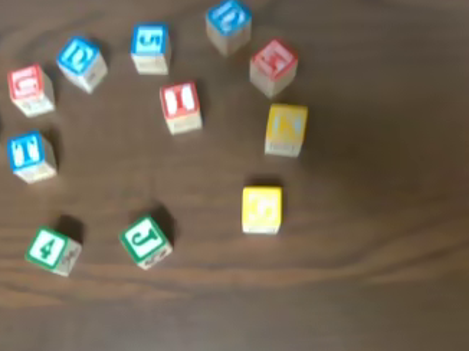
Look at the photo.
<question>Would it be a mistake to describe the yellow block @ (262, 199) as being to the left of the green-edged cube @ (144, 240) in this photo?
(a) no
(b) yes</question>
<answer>(b) yes</answer>
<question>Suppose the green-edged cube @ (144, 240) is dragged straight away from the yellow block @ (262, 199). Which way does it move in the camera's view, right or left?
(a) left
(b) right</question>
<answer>(a) left</answer>
